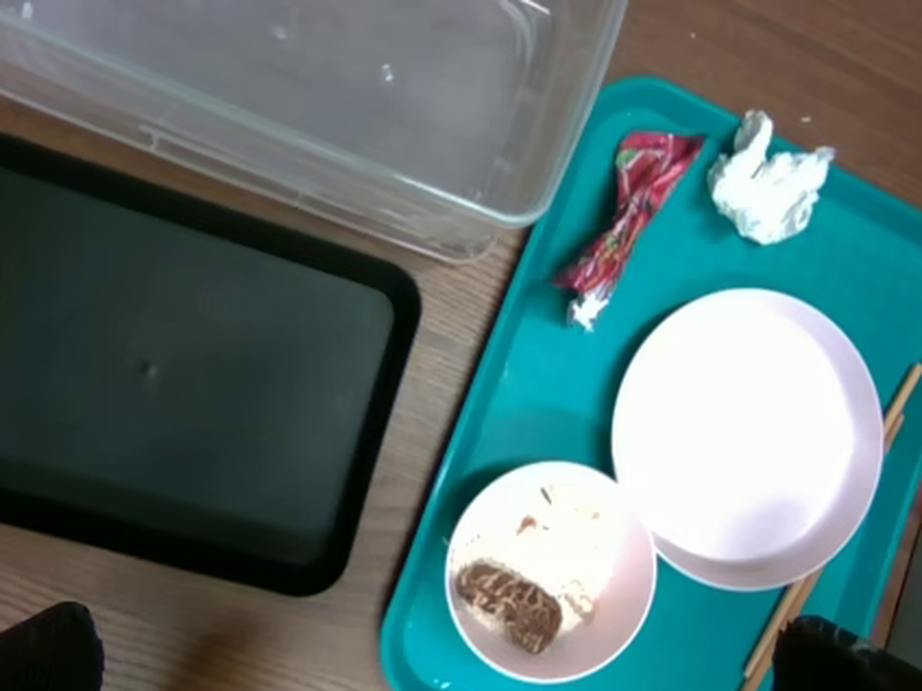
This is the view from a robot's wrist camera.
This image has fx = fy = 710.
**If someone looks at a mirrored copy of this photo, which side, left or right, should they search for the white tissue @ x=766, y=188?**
left

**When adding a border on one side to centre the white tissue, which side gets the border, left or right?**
right

